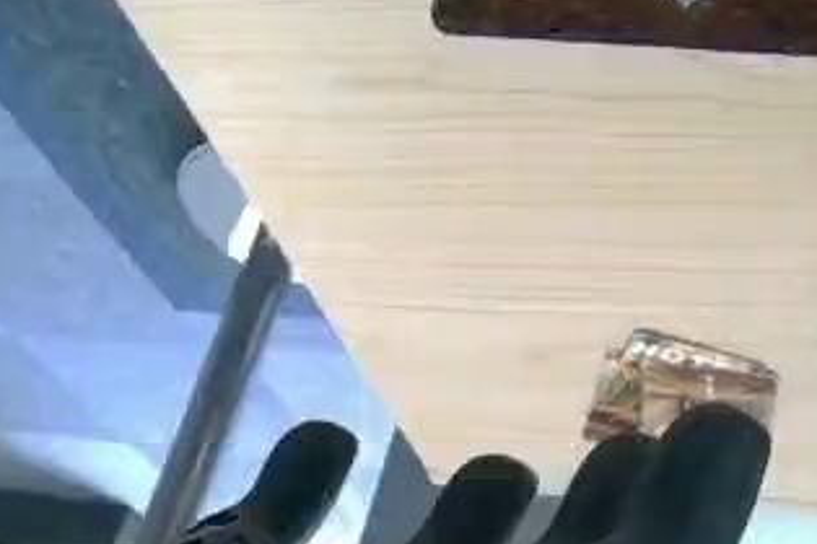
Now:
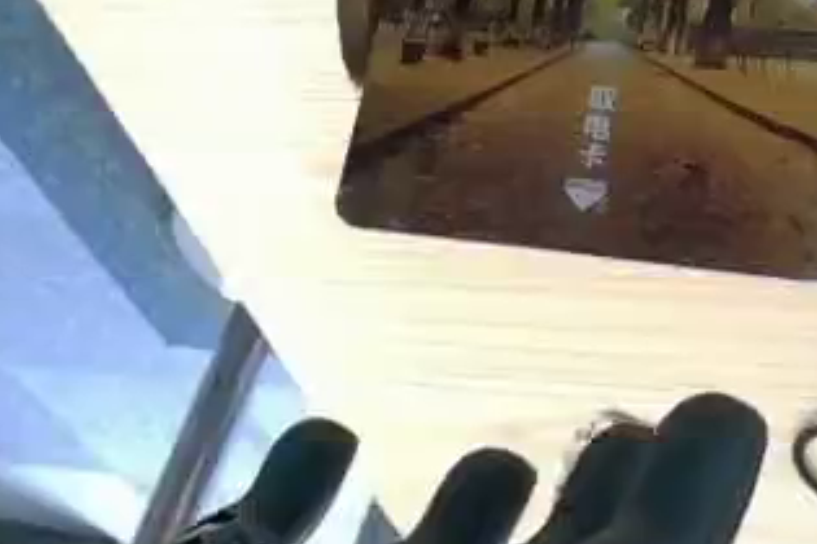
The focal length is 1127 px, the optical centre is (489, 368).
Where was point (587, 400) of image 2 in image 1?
[622, 318]
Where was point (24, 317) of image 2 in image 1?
[31, 285]
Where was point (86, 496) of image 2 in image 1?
[96, 463]
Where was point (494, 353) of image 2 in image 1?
[529, 272]
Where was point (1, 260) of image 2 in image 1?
[6, 227]
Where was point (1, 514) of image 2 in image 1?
[7, 484]
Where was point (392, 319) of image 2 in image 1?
[427, 241]
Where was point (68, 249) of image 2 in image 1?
[73, 215]
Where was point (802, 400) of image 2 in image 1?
out of view
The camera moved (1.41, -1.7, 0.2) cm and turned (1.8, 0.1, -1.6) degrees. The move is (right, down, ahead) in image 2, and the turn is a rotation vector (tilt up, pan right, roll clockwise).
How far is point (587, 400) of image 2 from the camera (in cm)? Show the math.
In image 1: (622, 318)
Lens distortion: small
With the camera's turn undone = (622, 318) rotated by (-1.8, -0.1, 1.6) degrees = (621, 357)
Shift in y = 357 - 400 = -43 px
Pixels from centre = 357 - 368 = -11 px
Depth = (focal length × move down - pixels from centre × move ahead) / shift = (1127 × (-1.7) - (-11) × 0.2) / (-43) = (-1915.9 - (-2.2)) / (-43) = -1913.7 / (-43) = 44.5 cm
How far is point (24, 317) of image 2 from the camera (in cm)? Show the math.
In image 1: (31, 285)
Lens distortion: small
With the camera's turn undone = (31, 285) rotated by (-1.8, -0.1, 1.6) degrees = (32, 308)
Shift in y = 308 - 317 = -9 px, too small to triangulate
Depth ≈ 208.5 cm
